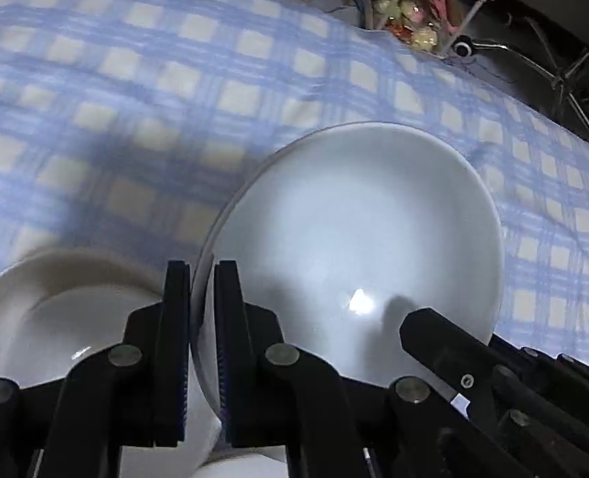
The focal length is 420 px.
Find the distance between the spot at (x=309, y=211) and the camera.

6.0 inches

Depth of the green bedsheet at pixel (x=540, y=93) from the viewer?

This photo doesn't show any green bedsheet.

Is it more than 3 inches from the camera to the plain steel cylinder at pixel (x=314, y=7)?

I'd need a view that shows the plain steel cylinder, and this one doesn't.

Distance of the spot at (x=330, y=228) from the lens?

6.2 inches

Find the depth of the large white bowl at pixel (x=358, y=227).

6.3 inches

